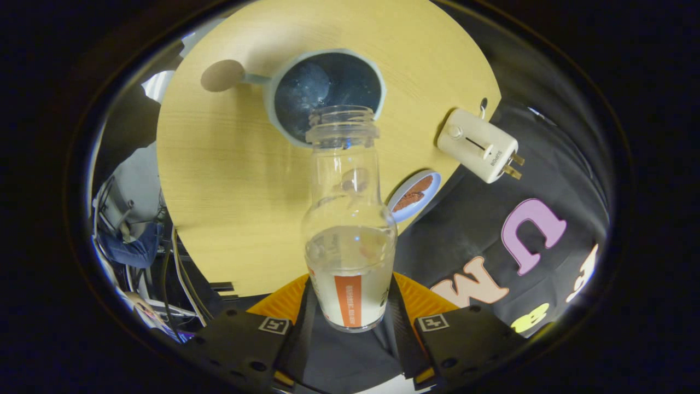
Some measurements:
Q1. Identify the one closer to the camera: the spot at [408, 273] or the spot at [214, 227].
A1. The spot at [214, 227] is closer to the camera.

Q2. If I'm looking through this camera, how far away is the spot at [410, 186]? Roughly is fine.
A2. Approximately 17 in.

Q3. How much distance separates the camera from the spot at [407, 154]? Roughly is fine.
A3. Roughly 15 in from the viewpoint.

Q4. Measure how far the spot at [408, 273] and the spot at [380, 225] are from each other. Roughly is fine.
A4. About 37 in, straight-line.

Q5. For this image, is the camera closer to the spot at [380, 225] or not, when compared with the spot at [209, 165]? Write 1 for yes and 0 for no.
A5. 1

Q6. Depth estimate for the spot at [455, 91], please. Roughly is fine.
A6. 11 in or so.

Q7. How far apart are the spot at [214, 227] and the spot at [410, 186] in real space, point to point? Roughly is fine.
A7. Around 17 in.

